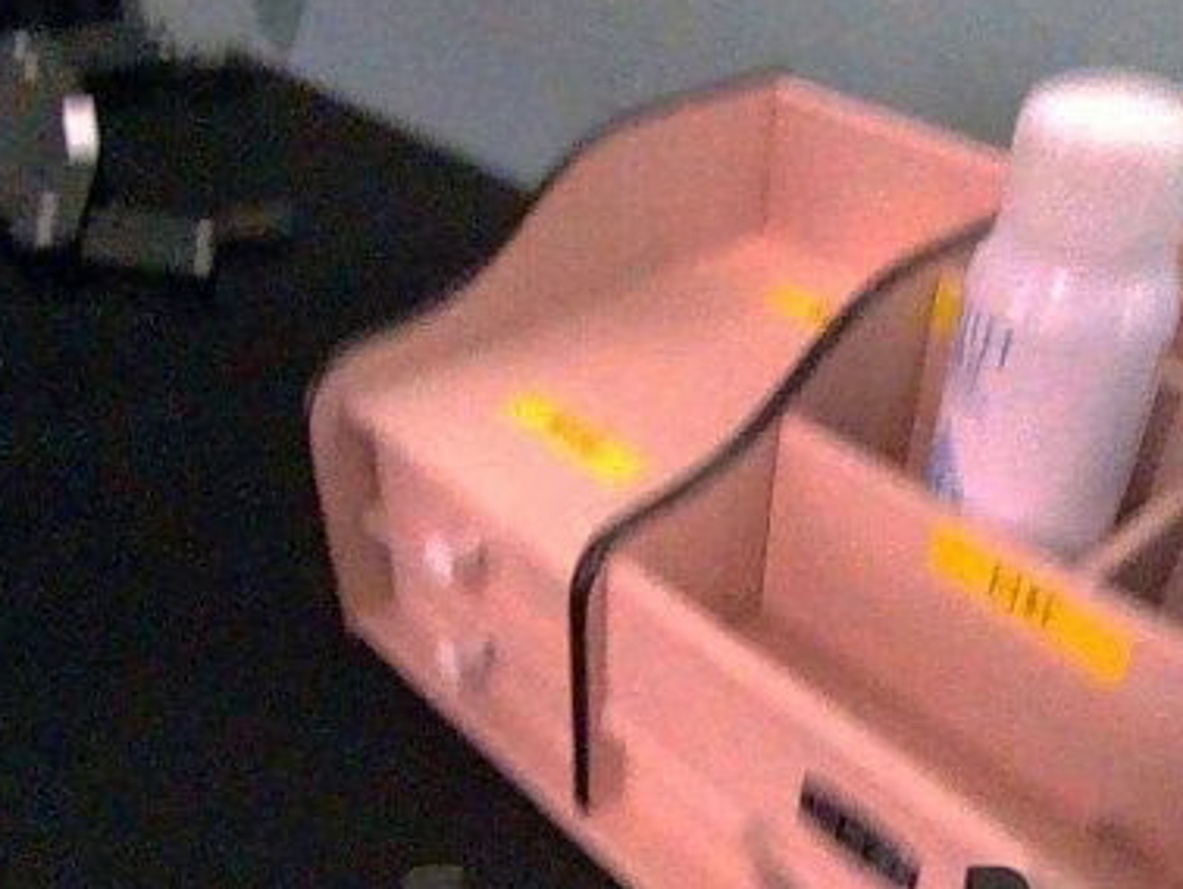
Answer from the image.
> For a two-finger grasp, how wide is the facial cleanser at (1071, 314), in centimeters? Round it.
I'd estimate 4 cm.
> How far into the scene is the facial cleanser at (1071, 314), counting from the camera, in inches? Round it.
Roughly 10 in.
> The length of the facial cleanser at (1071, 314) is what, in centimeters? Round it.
Approximately 10 cm.
